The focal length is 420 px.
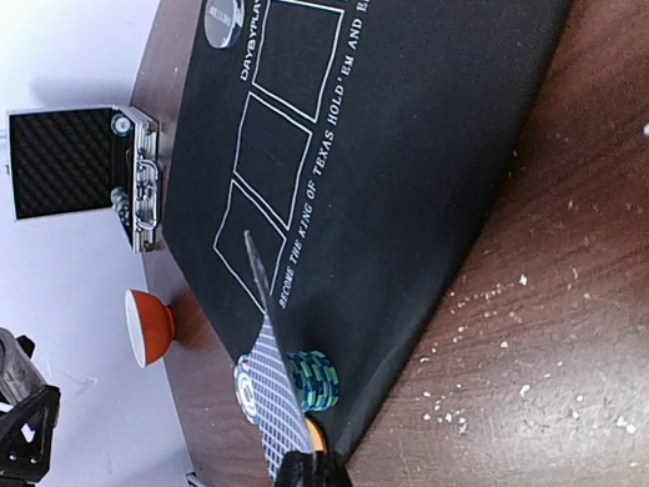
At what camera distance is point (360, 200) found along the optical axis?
0.223 m

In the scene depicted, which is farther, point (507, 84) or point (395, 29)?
point (395, 29)

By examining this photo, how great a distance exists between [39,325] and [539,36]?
2.674ft

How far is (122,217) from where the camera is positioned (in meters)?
0.666

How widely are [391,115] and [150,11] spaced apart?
56.7 cm

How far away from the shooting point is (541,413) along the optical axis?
0.147m

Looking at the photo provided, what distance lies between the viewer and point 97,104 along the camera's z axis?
0.705 metres

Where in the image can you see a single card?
(273, 401)

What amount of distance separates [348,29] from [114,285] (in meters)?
0.698

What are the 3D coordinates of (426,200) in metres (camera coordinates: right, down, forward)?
(0.045, -0.019, 0.185)

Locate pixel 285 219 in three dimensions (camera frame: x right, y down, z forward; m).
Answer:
(-0.027, -0.017, 0.290)

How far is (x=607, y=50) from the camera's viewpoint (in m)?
0.112

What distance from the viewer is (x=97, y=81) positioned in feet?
2.160

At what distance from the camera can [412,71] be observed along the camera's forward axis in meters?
0.182

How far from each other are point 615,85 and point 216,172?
1.079ft

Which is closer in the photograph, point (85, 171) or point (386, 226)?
point (386, 226)

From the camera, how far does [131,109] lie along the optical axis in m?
0.652

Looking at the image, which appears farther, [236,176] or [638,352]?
[236,176]
